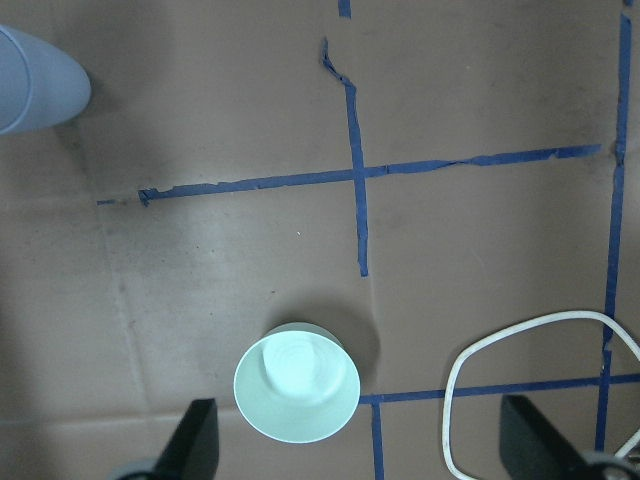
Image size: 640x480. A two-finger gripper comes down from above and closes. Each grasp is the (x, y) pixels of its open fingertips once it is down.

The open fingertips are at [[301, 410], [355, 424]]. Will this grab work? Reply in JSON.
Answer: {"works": false, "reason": "slips"}

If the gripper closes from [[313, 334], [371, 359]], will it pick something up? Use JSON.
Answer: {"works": false, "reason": "slips"}

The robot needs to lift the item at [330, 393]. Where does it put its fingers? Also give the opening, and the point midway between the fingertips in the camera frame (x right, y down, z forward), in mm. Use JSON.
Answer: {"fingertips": [[229, 364], [266, 370]], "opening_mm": 37, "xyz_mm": [-78, 130, 460]}

